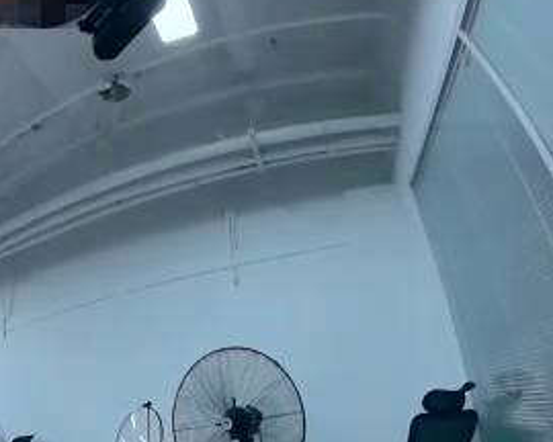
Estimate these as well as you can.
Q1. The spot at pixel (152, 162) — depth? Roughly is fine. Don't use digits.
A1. Two hundred twenty-two centimetres.

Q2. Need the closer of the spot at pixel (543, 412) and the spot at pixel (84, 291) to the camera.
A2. The spot at pixel (543, 412).

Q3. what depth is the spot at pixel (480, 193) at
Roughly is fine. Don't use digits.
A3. One hundred twenty-five centimetres.

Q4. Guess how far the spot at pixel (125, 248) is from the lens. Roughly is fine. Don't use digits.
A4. Two hundred sixty-three centimetres.

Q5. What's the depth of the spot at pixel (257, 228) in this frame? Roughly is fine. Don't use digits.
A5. Two hundred forty-five centimetres.

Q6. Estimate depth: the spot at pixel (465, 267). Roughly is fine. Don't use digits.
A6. One hundred forty centimetres.

